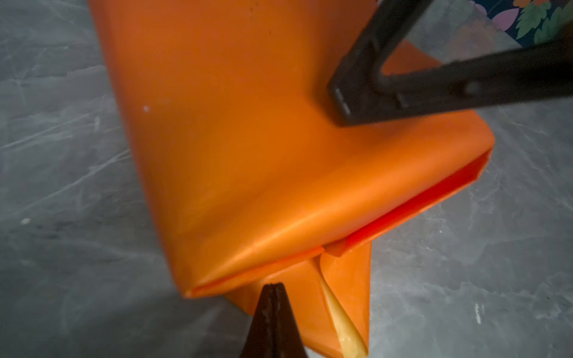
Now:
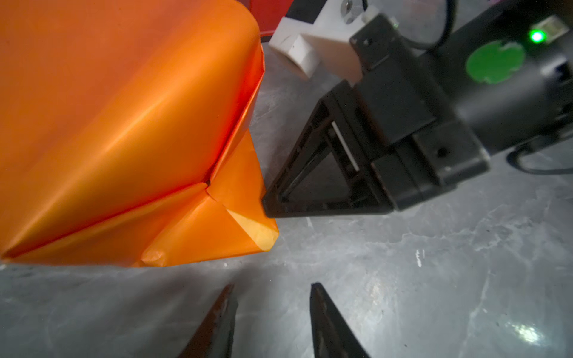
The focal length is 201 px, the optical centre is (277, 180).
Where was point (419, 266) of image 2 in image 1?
[478, 322]
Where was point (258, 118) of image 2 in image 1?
hidden
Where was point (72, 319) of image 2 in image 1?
[95, 303]
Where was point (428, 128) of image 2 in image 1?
moved
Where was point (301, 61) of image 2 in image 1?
moved
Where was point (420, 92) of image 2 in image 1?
moved
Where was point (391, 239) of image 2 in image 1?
[449, 284]
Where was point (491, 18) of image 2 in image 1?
moved
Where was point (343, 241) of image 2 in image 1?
[400, 276]
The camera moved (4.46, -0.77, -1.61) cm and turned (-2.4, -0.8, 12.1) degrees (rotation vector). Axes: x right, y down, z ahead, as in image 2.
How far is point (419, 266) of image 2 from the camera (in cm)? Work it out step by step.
In image 1: (478, 322)
Lens distortion: small, but non-square pixels can throw off triangulation
Depth ≈ 15.0 cm
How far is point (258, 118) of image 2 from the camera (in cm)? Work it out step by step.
In image 1: hidden, so can't triangulate
Depth ≈ 18.5 cm
